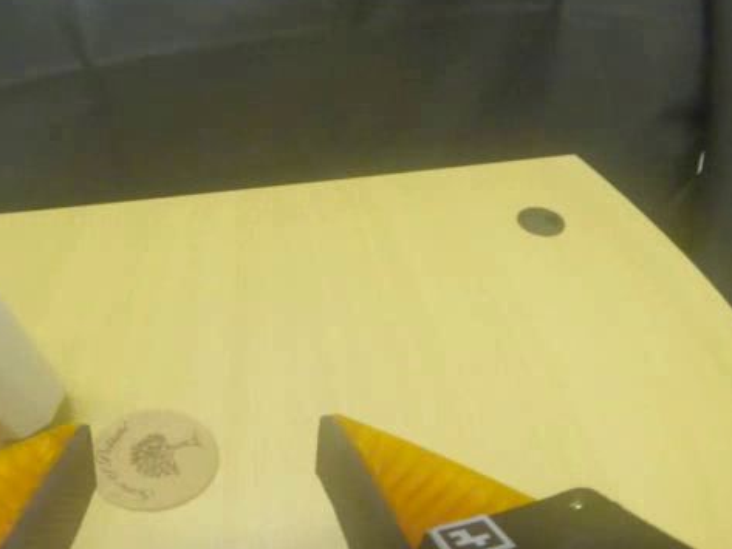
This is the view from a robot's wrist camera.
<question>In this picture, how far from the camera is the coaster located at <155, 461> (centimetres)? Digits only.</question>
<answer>29.2</answer>
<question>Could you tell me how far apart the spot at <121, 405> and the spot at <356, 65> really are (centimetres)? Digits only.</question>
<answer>51.4</answer>
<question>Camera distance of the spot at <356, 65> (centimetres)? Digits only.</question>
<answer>58.2</answer>
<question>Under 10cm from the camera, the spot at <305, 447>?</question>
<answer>no</answer>
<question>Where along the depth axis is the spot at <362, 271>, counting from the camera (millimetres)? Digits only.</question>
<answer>479</answer>
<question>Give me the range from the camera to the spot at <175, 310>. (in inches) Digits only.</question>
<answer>16.7</answer>
